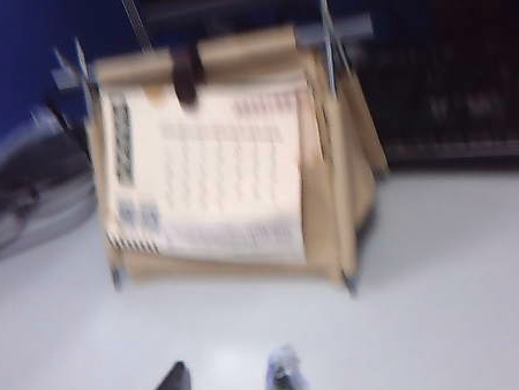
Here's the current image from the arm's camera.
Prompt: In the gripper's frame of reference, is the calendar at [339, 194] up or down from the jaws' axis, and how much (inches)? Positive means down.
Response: 3.9

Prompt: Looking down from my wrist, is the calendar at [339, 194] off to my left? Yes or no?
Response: no

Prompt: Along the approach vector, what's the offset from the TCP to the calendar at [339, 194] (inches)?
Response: 7.8

